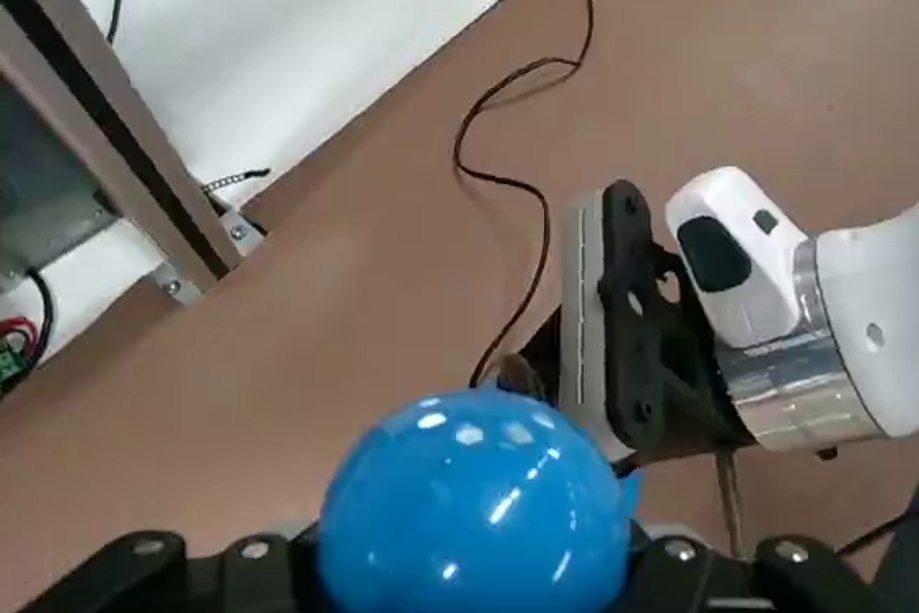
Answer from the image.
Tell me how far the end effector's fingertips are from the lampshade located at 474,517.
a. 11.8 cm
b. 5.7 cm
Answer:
b. 5.7 cm
